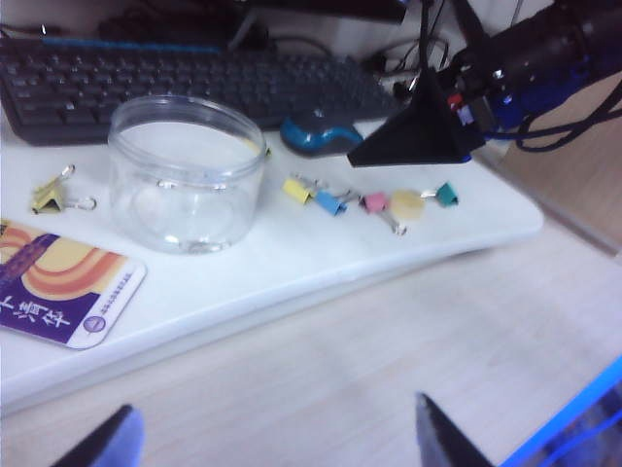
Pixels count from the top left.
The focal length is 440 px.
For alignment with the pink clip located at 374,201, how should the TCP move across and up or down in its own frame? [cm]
right: 5.6 / down: 8.7
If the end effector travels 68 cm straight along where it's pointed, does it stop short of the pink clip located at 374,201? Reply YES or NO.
NO
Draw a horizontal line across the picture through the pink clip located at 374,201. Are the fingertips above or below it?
below
